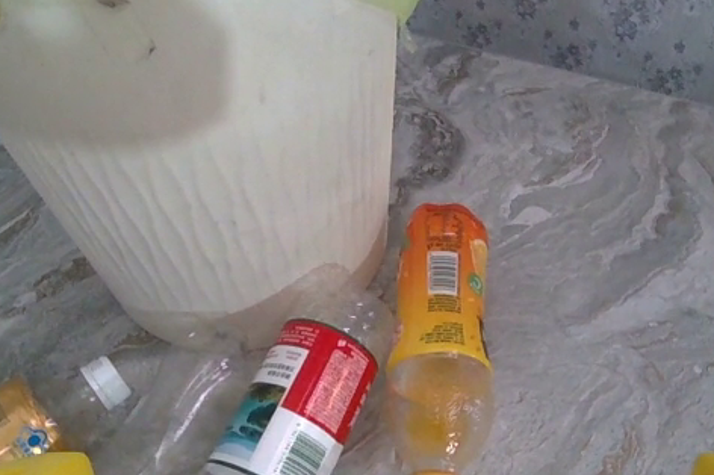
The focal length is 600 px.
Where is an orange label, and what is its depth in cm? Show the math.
Position in the image: (445, 247)
Endpoints: (398, 285), (484, 285)
Apparent span = 484 − 398 = 86 px
Real span ≈ 5.4 cm
Distance = focal length × real span / apparent span = 600 × 5.4 / 86 = 37.7 cm
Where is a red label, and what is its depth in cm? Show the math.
Position in the image: (329, 391)
Endpoints: (300, 415), (338, 331)
Apparent span = √((338 − 300)² + (415 − 331)²) = 92 px
Real span ≈ 5.0 cm
Distance = focal length × real span / apparent span = 600 × 5.0 / 92 = 32.6 cm
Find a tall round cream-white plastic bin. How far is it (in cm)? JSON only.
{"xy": [200, 126], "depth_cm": 25.9}
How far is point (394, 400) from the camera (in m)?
0.333
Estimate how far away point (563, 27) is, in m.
0.684
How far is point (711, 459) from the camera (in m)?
0.087
